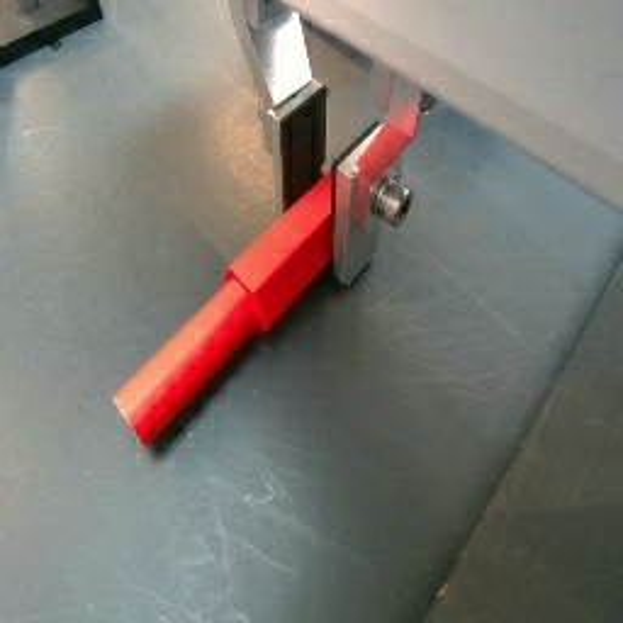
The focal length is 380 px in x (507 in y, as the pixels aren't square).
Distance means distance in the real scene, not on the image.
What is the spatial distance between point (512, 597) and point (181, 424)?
96mm

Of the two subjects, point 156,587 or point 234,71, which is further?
point 234,71

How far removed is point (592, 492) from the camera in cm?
9.1

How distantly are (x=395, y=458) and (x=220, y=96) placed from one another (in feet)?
0.516

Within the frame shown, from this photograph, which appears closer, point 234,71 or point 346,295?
point 346,295

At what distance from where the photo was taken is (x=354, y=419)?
4.82 inches

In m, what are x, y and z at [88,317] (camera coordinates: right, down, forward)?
(-0.078, 0.002, 0.137)

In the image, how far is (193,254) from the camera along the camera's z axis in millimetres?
150

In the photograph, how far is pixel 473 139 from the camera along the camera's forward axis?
0.184 meters

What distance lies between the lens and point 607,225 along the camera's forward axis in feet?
0.531

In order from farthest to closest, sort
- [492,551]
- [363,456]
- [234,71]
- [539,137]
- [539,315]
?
[234,71] → [539,315] → [363,456] → [492,551] → [539,137]

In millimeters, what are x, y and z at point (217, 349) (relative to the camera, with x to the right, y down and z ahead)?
(-29, 10, 129)

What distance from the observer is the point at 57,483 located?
0.112 meters

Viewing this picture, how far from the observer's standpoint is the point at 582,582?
0.262ft

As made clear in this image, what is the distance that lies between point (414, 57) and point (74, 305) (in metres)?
0.130

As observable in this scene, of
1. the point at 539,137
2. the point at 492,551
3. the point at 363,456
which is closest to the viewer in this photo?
the point at 539,137

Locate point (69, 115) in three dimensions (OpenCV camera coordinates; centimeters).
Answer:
(-11.6, -7.2, 18.5)

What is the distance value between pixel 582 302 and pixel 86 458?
0.589 feet

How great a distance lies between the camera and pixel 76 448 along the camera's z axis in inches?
4.58

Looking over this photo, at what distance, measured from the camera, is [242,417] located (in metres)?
0.122

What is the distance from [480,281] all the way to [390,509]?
0.077 metres

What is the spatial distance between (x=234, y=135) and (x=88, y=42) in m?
0.108

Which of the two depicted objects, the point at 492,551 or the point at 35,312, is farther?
the point at 35,312
